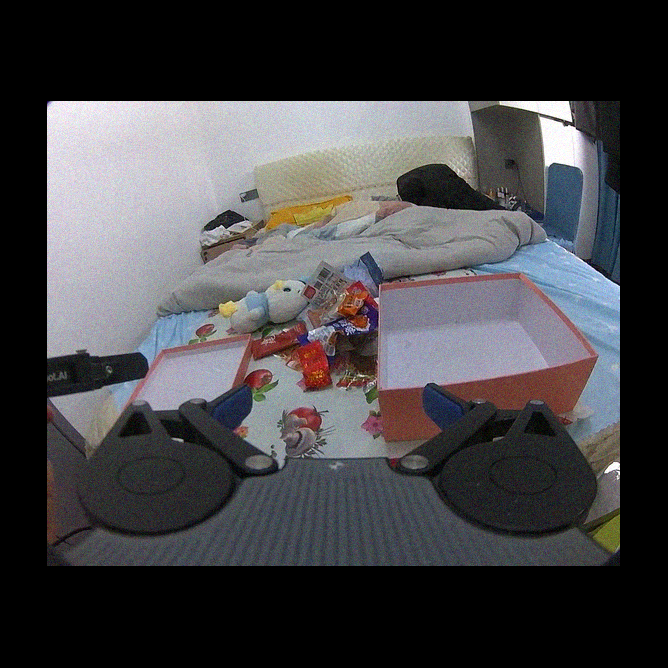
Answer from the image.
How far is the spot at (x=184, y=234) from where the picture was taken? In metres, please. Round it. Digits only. 1.67
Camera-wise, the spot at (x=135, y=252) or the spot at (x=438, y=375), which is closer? spot at (x=438, y=375)
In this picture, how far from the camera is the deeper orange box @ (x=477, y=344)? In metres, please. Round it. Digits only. 0.50
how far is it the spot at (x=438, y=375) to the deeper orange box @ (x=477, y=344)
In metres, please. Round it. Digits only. 0.12
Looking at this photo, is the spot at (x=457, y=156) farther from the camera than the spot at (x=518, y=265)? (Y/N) Y
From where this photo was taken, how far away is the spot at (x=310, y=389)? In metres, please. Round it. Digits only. 0.50
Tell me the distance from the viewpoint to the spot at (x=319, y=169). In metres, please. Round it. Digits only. 1.84
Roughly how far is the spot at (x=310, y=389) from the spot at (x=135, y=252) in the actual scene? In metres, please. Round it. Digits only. 1.42
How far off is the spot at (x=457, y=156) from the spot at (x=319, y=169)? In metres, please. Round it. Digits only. 1.12
